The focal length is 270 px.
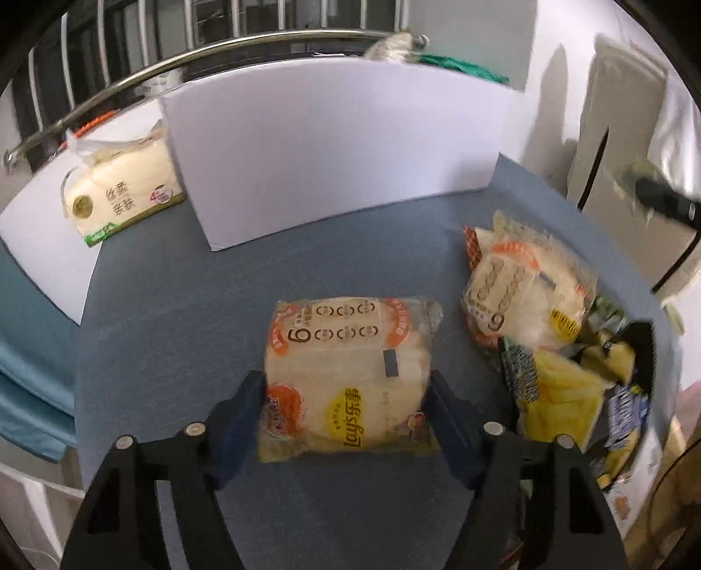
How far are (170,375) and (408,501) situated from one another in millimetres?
135

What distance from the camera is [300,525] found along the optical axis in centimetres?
8.3

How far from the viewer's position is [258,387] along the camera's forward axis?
0.320 feet

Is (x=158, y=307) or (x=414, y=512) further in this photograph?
(x=158, y=307)

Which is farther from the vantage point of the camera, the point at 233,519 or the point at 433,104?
the point at 433,104

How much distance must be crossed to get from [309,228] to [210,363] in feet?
0.387

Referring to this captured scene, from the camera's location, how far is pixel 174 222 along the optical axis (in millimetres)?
206

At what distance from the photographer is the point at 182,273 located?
0.547 ft

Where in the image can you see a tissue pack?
(118, 188)

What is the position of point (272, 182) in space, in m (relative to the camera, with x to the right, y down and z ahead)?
(-0.047, -0.078, 0.157)

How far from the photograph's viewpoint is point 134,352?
0.422 feet

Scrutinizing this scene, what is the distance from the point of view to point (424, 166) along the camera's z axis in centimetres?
19.5

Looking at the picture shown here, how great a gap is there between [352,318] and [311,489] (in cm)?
7.8

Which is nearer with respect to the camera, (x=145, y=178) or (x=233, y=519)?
(x=233, y=519)

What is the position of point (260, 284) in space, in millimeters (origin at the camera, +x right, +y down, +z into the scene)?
(-52, -12, 161)

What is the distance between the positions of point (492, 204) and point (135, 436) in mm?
338

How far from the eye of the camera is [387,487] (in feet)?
0.311

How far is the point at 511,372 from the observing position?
91mm
